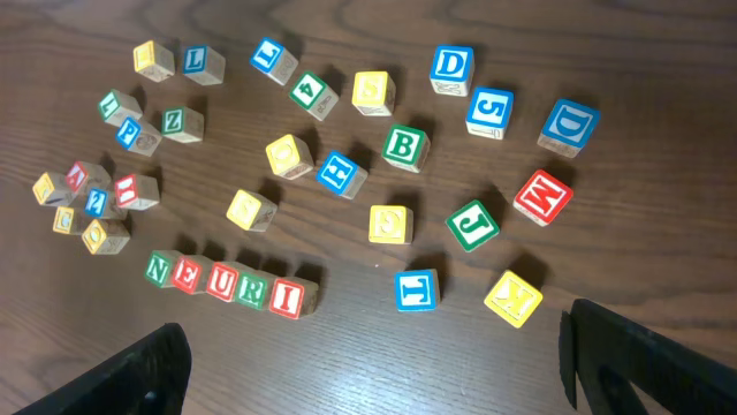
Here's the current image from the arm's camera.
> to get to the blue cube at (489,110), which way does the gripper go and how far on each axis
I need it in m. No need to be exact.
right 0.10, up 0.02, forward 0.22
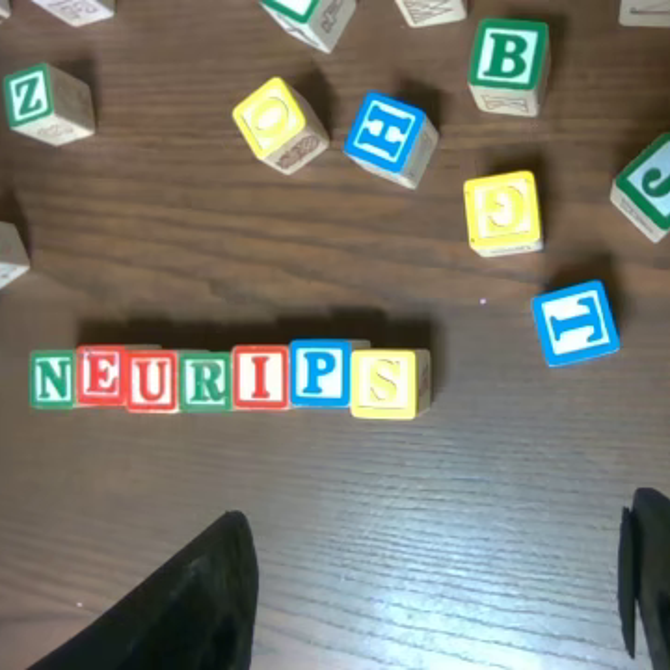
> to get to the green cube at (667,179), which way does the gripper go and how far on each axis
I need it in m. No need to be exact.
right 0.10, up 0.03, forward 0.17
